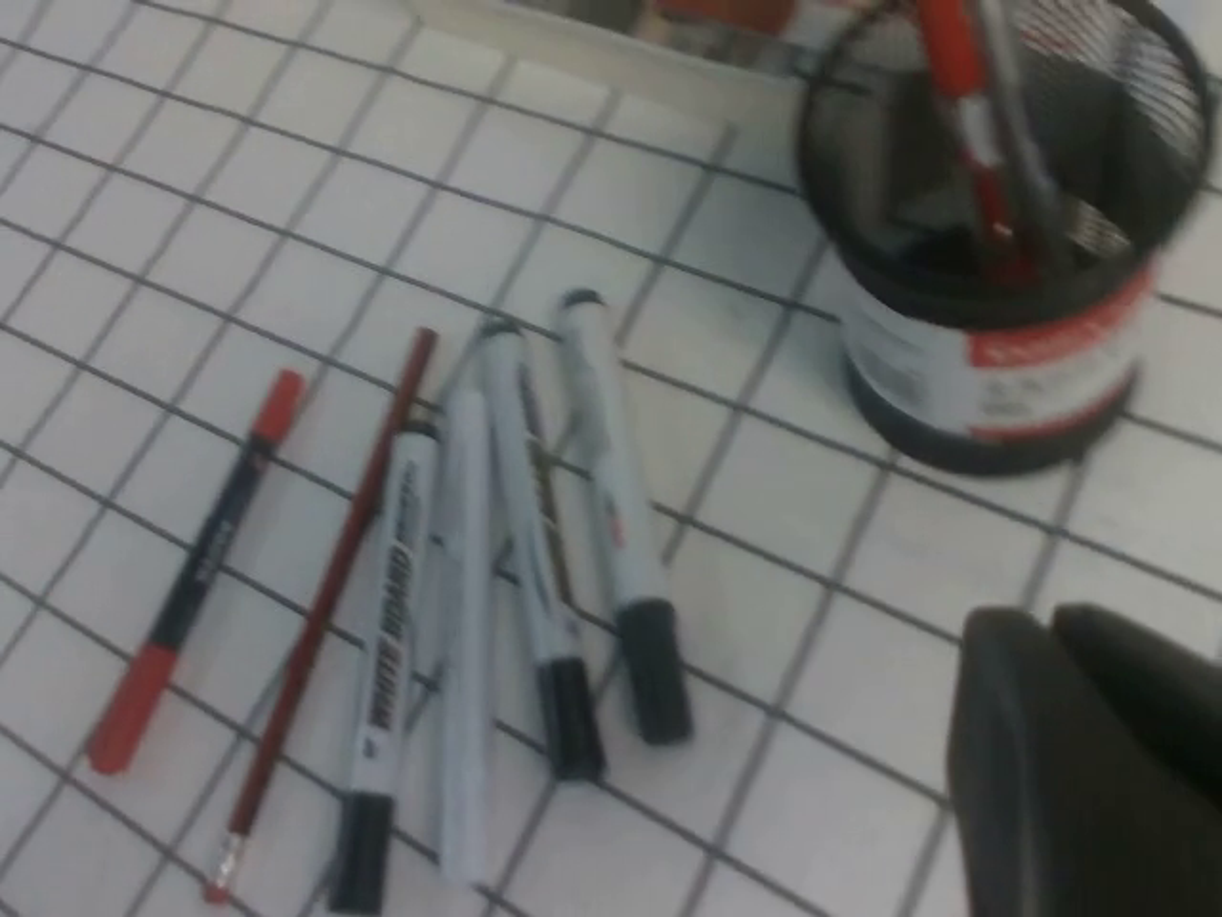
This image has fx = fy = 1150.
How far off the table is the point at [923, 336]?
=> 0.07 m
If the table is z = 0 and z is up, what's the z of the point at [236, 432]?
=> 0.00 m
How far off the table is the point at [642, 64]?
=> 0.04 m
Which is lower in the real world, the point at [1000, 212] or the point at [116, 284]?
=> the point at [116, 284]
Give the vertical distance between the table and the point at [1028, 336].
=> 0.07 m
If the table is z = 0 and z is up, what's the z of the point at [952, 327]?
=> 0.08 m
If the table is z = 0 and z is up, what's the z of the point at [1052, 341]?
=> 0.07 m
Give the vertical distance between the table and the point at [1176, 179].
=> 0.09 m
